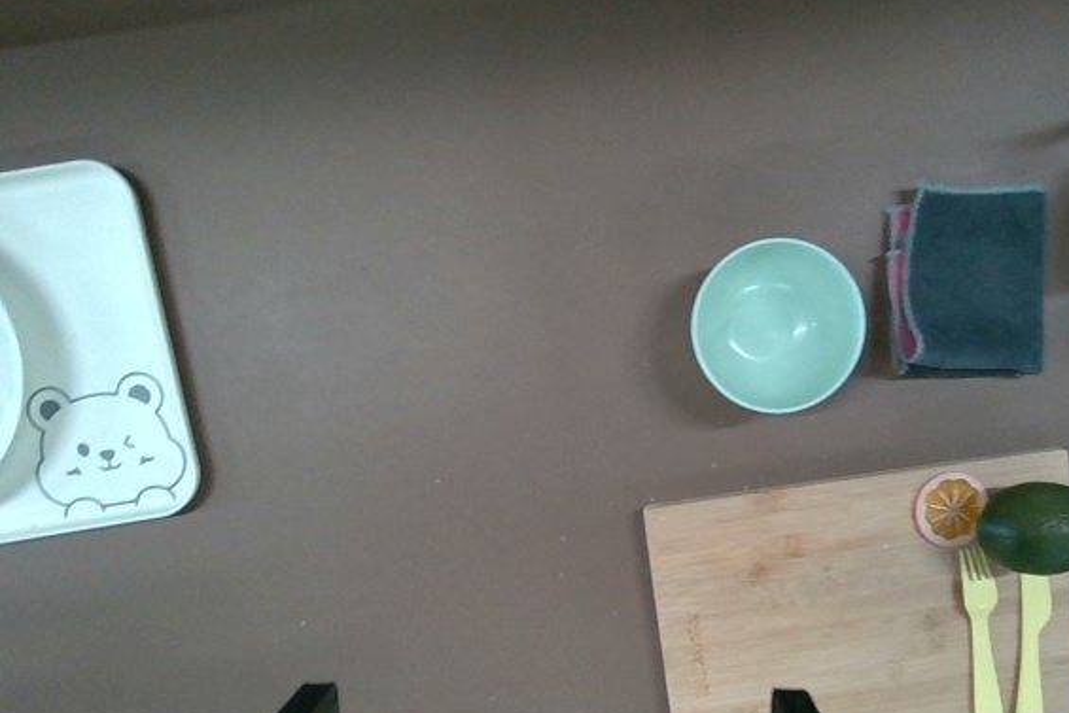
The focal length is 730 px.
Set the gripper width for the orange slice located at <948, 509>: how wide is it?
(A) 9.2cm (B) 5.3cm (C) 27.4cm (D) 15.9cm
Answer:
B
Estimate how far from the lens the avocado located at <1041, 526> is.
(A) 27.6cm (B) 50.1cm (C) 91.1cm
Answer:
B
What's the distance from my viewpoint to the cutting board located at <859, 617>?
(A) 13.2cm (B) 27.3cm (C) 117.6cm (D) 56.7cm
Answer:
D
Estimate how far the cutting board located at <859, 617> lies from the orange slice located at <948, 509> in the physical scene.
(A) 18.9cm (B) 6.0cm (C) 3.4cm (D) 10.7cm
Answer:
D
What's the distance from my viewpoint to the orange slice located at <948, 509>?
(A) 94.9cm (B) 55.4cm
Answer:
B
